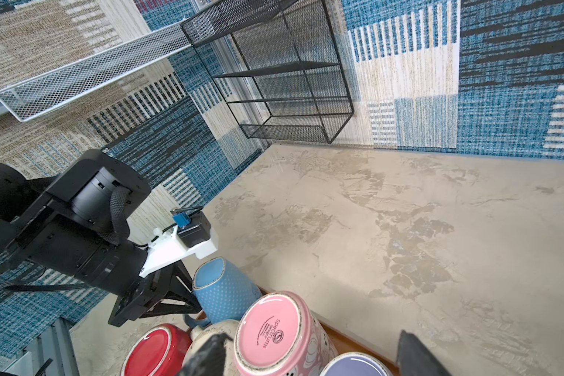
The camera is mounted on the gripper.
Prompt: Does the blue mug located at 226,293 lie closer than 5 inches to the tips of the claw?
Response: Nope.

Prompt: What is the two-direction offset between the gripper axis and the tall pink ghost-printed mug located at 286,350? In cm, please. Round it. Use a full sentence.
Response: It's 2 centimeters left and 13 centimeters down in the gripper's frame.

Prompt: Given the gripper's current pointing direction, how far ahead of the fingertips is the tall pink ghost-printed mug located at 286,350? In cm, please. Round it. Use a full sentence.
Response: Along the tool axis, the tall pink ghost-printed mug located at 286,350 sits beyond the tool tip by 9 centimeters.

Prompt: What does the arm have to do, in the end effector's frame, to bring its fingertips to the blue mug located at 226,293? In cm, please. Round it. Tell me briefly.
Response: You'd move 12 centimeters left, 17 centimeters down and 20 centimeters forward.

